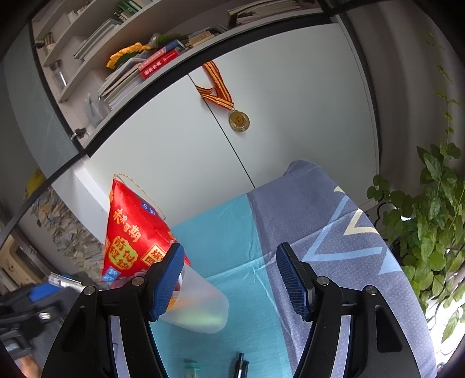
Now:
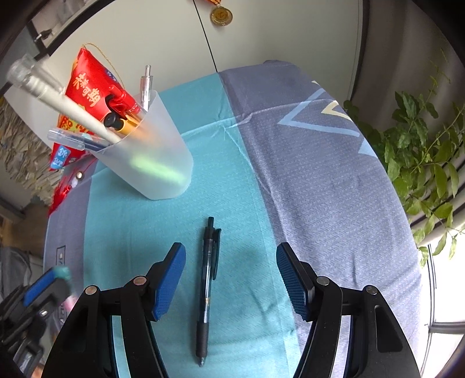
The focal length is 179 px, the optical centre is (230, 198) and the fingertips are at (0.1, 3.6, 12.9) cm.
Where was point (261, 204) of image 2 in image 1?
[282, 342]
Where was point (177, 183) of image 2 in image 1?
[215, 324]
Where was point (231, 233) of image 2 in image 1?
[257, 364]
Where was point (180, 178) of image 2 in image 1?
[218, 319]
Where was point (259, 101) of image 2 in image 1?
[286, 232]
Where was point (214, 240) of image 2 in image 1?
[242, 370]
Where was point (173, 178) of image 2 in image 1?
[211, 322]
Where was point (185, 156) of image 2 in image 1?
[221, 301]
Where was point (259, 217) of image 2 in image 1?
[280, 353]
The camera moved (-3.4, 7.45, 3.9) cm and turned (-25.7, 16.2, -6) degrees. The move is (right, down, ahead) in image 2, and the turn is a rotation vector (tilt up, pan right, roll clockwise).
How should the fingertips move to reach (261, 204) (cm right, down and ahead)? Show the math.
Match in image 1: (282, 342)
Lens distortion: too large to triangulate
Depth ~ 16.3 cm
Right of the camera = (x - centre x) * depth / focal length = (261 - 230) * 16.3 / 179 = 2.8 cm
Down from the camera = (y - centre y) * depth / focal length = (204 - 198) * 16.3 / 179 = 0.5 cm
Offset = (right, down, depth) - fingertips = (2.8, 0.5, 16.3) - (0.1, 3.6, 12.9) = (2.7, -3.1, 3.4) cm
If I closed now, would that point be between the fingertips? no
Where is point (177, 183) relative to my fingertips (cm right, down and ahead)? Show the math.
Match in image 1: (215, 324)
Lens distortion: too large to triangulate
Depth ~ 17.8 cm
Right of the camera ~ -5.5 cm
Down from the camera ~ -1.5 cm
Offset = (right, down, depth) - fingertips = (-5.5, -1.5, 17.8) - (0.1, 3.6, 12.9) = (-5.6, -5.1, 4.9) cm
If I closed now, would that point be between the fingertips? no
